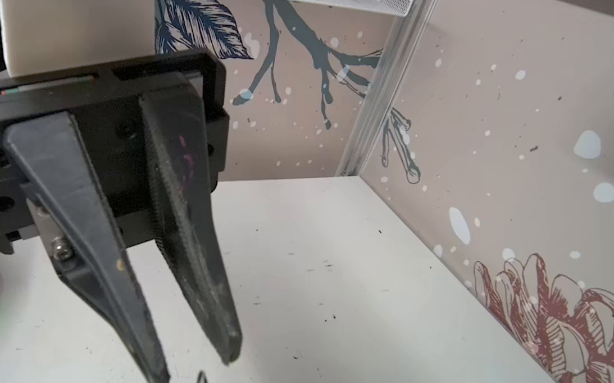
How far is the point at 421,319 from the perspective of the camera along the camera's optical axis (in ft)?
1.958

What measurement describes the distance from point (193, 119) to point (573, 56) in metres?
0.636

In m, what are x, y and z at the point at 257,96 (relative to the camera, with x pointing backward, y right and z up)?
(-0.754, -0.103, 0.172)

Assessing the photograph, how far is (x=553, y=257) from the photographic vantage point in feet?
2.083

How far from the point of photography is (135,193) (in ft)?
0.477

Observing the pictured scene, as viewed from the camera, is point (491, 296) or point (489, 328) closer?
point (489, 328)

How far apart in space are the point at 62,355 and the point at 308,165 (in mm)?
651

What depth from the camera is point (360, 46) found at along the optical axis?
0.809 metres

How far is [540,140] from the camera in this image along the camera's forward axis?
653mm

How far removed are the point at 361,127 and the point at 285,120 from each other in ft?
0.594

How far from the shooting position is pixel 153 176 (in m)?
0.132

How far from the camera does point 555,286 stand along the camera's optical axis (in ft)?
2.070

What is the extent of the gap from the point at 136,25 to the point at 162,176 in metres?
0.057

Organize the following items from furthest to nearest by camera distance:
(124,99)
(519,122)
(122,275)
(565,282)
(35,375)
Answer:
(519,122), (565,282), (35,375), (124,99), (122,275)

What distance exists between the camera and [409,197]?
840 mm

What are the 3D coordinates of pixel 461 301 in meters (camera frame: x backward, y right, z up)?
(-0.658, 0.231, -0.166)

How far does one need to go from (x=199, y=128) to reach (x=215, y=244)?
0.132 feet

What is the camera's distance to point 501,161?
2.283 ft

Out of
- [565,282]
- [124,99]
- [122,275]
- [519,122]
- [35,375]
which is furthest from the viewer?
[519,122]

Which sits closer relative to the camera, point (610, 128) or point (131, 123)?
point (131, 123)

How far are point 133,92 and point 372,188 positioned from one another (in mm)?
816

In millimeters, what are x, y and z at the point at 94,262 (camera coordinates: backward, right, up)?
(-91, -57, -18)

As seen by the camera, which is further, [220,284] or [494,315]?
[494,315]
